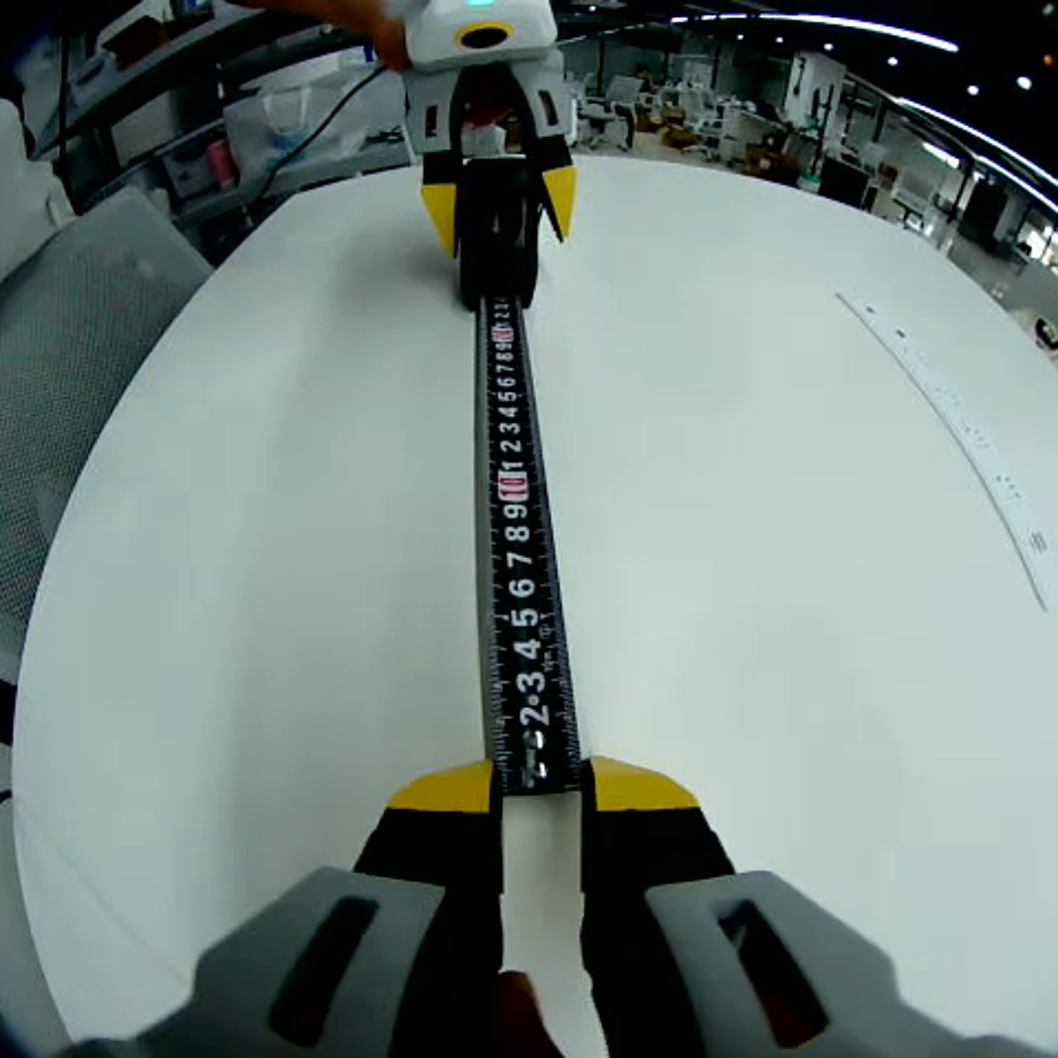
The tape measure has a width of 2.4 centimeters.
